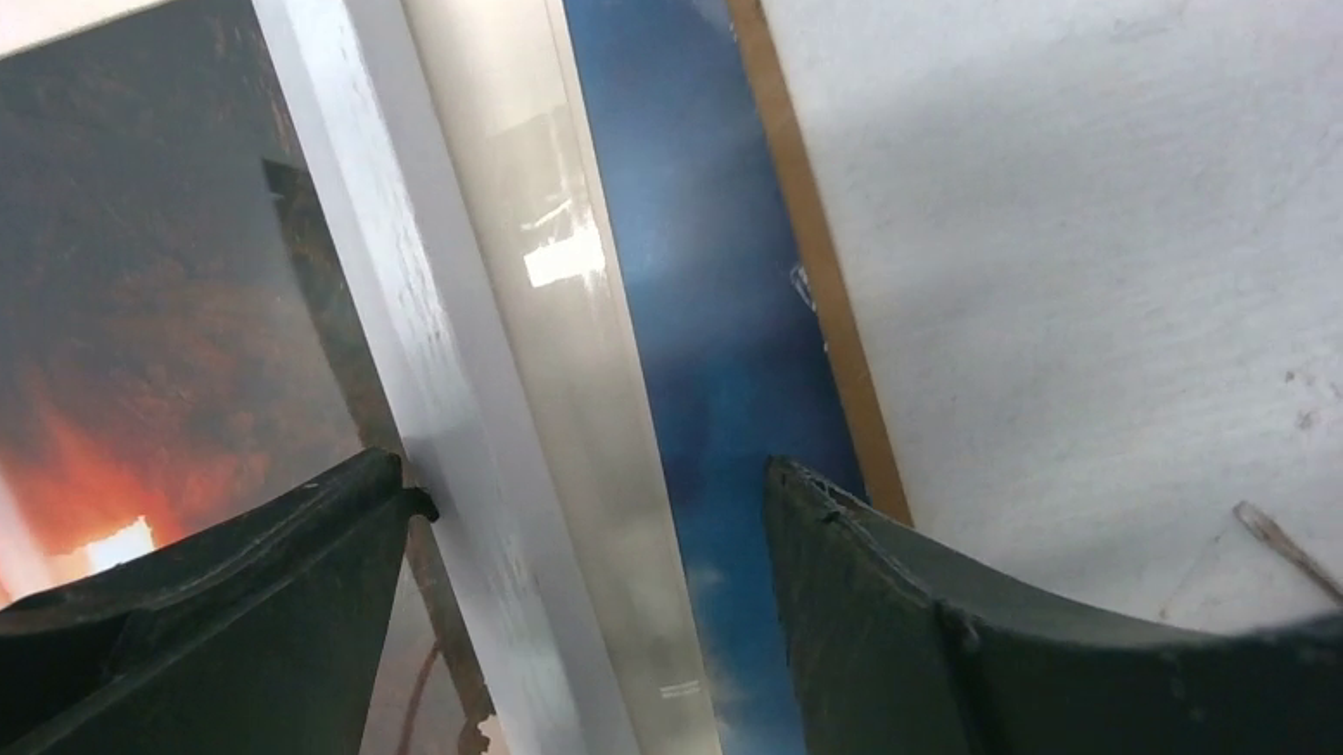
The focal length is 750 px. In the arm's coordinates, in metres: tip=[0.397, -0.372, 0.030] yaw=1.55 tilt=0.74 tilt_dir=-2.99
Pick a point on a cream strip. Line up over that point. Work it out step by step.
Cream strip: pixel (569, 303)
Going straight down, the gripper lands at: (591, 451)
Offset right in the image ≈ -0.005 m
Offset up in the image ≈ 0.032 m
Image right, in the arm's axes = (cos(yaw), sin(yaw)) = (cos(1.55), sin(1.55)) = (0.021, 1.000)
Image up, in the arm's axes = (-sin(yaw), cos(yaw)) = (-1.000, 0.021)
Move = offset right · image right + offset up · image up = -0.005 · (0.021, 1.000) + 0.032 · (-1.000, 0.021) = (-0.032, -0.004) m
Goal = tip + move = (0.397, -0.372) + (-0.032, -0.004) = (0.365, -0.376) m
Length of the move = √((-0.032)² + (-0.004)²) = 0.032 m
Already lined up (within 0.02 m)? 0.032 ≥ 0.02, so no
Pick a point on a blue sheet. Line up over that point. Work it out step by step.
Blue sheet: pixel (707, 303)
Going straight down, the gripper lands at: (591, 451)
Offset right in the image ≈ 0.023 m
Offset up in the image ≈ 0.032 m
Image right, in the arm's axes = (cos(yaw), sin(yaw)) = (cos(1.55), sin(1.55)) = (0.021, 1.000)
Image up, in the arm's axes = (-sin(yaw), cos(yaw)) = (-1.000, 0.021)
Move = offset right · image right + offset up · image up = 0.023 · (0.021, 1.000) + 0.032 · (-1.000, 0.021) = (-0.032, 0.024) m
Goal = tip + move = (0.397, -0.372) + (-0.032, 0.024) = (0.365, -0.348) m
Length of the move = √((-0.032)² + 0.024²) = 0.040 m
Already lined up (within 0.02 m)? 0.040 ≥ 0.02, so no
